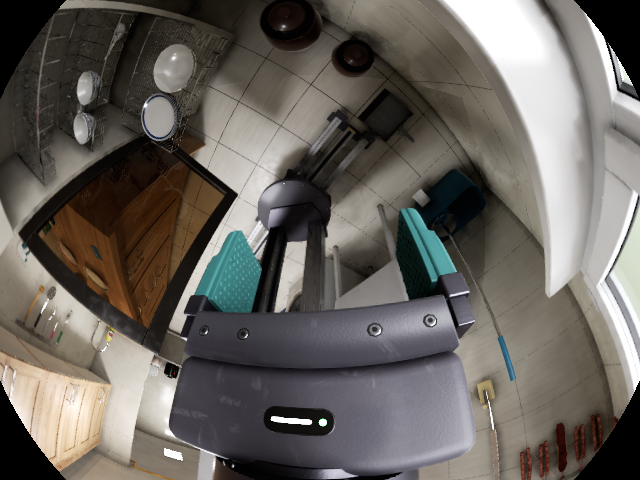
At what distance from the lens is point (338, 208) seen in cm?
146.1

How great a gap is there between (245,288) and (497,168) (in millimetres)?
1224

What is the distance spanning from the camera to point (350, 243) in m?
1.676

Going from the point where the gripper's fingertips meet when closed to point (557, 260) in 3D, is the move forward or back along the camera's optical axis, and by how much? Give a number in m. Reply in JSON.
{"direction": "forward", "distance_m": 0.114}

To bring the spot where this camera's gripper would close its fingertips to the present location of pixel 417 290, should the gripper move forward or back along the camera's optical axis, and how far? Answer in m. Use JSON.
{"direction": "back", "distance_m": 0.041}

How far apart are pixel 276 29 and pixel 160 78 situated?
46.3cm

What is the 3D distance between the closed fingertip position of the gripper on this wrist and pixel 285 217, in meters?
1.106

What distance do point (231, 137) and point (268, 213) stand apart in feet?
1.786

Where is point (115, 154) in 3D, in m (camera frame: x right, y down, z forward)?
(-0.742, -0.310, 0.459)

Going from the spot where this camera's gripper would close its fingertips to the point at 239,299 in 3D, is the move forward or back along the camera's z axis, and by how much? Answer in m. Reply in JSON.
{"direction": "back", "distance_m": 0.021}

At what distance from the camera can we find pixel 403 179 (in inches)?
50.70

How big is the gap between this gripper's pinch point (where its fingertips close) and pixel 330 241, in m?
1.538

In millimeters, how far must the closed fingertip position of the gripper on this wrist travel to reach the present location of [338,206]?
1346

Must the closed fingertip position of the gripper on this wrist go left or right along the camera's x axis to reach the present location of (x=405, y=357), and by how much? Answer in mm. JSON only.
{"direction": "right", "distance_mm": 23}

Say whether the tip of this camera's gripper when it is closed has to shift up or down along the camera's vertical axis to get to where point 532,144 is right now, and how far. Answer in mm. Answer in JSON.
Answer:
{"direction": "up", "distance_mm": 105}

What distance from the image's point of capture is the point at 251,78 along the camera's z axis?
2.899 feet

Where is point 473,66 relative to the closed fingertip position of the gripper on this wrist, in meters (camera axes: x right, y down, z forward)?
(0.405, -0.462, 0.181)

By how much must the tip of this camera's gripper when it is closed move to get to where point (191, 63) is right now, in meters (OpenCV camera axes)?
(-0.433, -0.595, 0.303)

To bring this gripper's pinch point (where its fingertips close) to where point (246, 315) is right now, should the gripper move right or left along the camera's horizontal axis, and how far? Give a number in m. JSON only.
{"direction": "left", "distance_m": 0.028}

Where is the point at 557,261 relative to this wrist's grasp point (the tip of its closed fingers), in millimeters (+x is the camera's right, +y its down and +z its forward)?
(524, 46, 116)
